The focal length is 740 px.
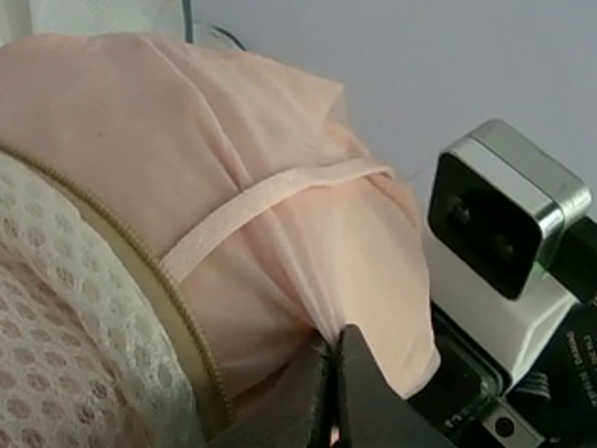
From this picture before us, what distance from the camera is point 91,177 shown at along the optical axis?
13.8 cm

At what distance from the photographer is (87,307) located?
0.122 meters

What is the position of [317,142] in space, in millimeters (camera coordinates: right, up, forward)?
(4, 17, 158)

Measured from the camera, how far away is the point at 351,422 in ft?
0.309

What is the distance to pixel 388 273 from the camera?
0.161 meters

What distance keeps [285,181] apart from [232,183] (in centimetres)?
1.0

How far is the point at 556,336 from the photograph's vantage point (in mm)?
270

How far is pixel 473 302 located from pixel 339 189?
10.1 centimetres

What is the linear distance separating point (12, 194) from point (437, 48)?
25.13 inches

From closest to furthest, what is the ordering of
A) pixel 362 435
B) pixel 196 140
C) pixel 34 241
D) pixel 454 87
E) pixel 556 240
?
pixel 362 435, pixel 34 241, pixel 196 140, pixel 556 240, pixel 454 87

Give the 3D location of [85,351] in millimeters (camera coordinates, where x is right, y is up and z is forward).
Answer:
(-34, -21, 121)

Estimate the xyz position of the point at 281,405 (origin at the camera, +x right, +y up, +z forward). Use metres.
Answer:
(-0.002, -0.025, 0.101)

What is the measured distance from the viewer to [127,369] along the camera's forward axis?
121mm

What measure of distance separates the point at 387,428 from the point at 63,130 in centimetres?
8.7

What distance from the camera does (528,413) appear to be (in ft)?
0.889

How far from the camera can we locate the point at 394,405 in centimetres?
10.0

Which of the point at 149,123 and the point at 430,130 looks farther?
the point at 430,130

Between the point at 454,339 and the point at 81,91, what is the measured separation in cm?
14.3

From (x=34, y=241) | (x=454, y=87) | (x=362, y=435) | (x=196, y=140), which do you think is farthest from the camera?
(x=454, y=87)

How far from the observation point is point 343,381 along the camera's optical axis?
11.1 cm

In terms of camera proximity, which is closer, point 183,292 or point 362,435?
point 362,435

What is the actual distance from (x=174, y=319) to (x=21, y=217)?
3.0 cm

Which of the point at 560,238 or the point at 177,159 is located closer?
the point at 177,159
